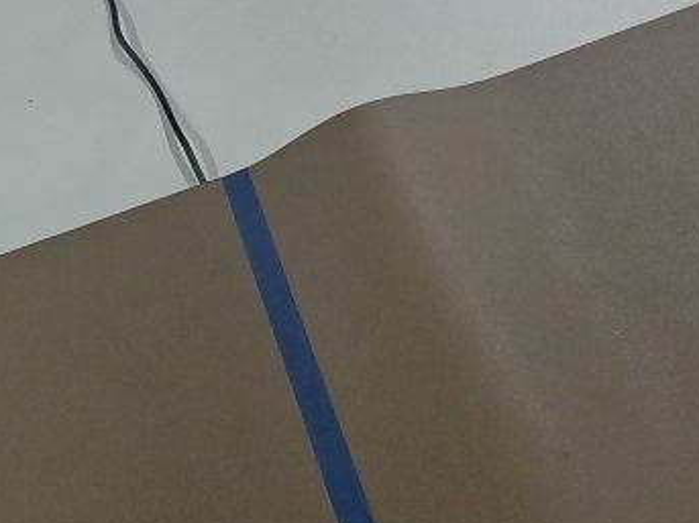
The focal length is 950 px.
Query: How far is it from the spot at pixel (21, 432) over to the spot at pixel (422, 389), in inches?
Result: 5 inches
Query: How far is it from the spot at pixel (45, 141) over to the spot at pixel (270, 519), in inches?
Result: 11 inches
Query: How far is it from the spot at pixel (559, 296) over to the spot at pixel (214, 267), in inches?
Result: 4 inches
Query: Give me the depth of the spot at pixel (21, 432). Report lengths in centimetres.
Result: 30 centimetres
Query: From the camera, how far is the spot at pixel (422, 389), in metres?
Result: 0.29 metres
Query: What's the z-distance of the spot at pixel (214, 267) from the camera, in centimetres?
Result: 32 centimetres
